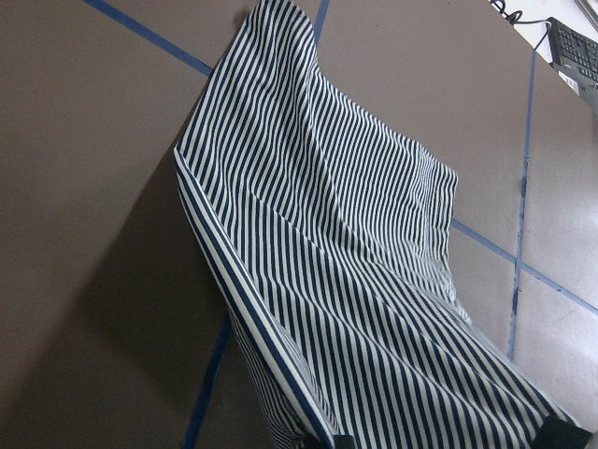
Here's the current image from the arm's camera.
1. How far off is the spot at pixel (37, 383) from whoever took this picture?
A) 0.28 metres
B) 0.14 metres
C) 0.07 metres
A) 0.28 metres
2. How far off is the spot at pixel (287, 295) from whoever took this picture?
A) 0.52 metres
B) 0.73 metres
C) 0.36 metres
C) 0.36 metres
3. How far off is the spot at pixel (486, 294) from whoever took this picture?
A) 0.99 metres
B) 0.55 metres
B) 0.55 metres
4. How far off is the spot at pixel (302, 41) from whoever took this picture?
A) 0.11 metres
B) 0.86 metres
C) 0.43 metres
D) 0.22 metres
C) 0.43 metres
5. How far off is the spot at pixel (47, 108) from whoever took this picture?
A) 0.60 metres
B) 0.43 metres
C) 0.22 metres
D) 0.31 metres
D) 0.31 metres
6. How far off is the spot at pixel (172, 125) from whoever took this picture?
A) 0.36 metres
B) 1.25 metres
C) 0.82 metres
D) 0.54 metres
A) 0.36 metres
